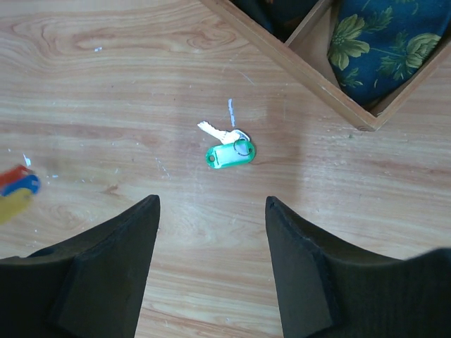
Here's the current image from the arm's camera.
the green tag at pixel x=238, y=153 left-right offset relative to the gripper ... Right 2cm.
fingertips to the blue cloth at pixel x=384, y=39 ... 17cm.
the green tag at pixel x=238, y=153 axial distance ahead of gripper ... 9cm.
